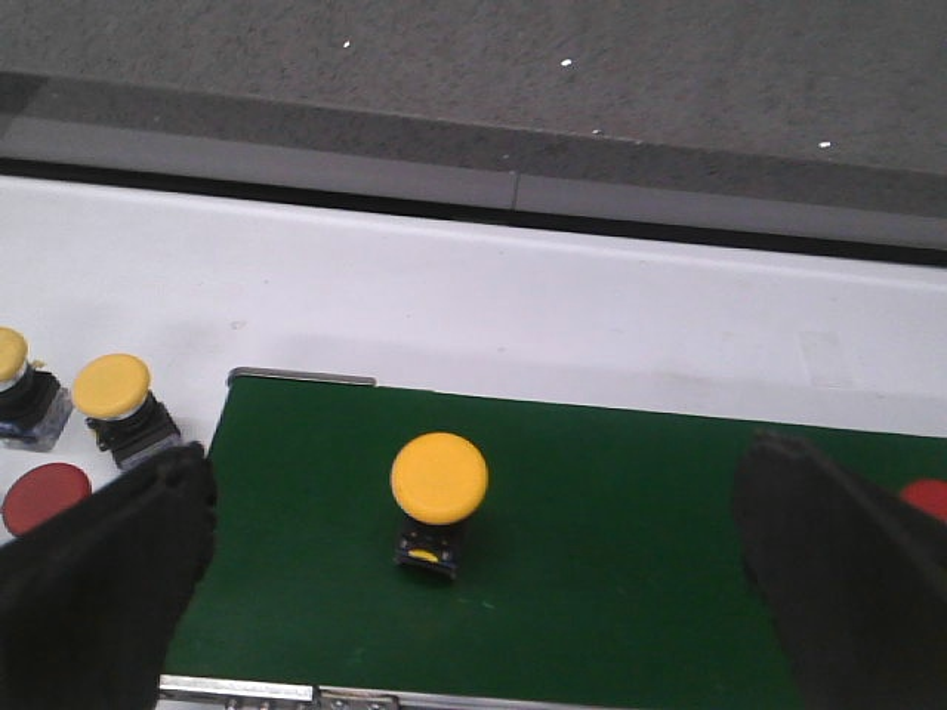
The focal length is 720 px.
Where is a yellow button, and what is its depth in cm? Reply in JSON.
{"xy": [438, 472], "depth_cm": 30.3}
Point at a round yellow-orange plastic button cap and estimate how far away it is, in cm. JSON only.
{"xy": [11, 340], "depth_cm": 38.0}
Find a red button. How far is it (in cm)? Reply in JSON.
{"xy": [51, 488], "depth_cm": 33.8}
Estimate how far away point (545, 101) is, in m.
0.504
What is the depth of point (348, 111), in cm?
48.7
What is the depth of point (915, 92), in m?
0.538
